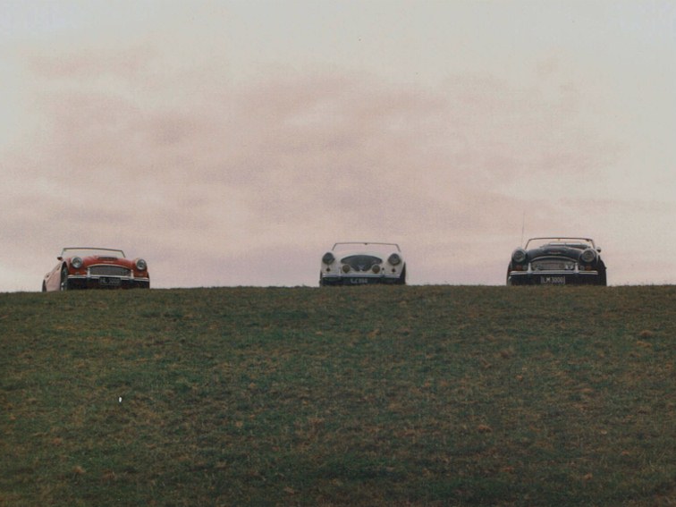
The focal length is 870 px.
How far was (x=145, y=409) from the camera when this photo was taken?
15540 millimetres

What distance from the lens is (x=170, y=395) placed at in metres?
16.1

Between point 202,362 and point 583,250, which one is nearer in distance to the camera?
point 202,362

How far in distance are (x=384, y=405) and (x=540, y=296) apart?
365 inches

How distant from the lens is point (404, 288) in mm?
25035

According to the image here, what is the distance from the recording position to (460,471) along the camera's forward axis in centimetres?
1244

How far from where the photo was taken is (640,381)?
15964mm

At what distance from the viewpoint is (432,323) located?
20223mm

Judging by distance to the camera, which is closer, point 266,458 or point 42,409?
point 266,458

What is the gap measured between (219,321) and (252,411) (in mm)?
6105

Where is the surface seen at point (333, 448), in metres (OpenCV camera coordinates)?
(-0.08, 3.02, 13.46)

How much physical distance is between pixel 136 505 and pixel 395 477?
11.8 ft

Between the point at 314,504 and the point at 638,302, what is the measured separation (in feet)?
44.1

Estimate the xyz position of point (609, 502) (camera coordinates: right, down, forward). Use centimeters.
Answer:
(356, 326, 1138)

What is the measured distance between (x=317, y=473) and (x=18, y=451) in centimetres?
501

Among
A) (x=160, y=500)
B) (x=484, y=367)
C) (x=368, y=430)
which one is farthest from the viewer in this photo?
(x=484, y=367)

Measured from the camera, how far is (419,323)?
20.3 meters

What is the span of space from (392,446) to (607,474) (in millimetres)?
3208

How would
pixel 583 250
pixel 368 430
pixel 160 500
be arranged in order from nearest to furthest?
1. pixel 160 500
2. pixel 368 430
3. pixel 583 250

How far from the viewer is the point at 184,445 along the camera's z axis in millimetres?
13878

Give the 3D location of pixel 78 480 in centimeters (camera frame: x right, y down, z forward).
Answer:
(-382, 334, 1274)

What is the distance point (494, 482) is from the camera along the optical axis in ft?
39.4

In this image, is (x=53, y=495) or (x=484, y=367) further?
(x=484, y=367)
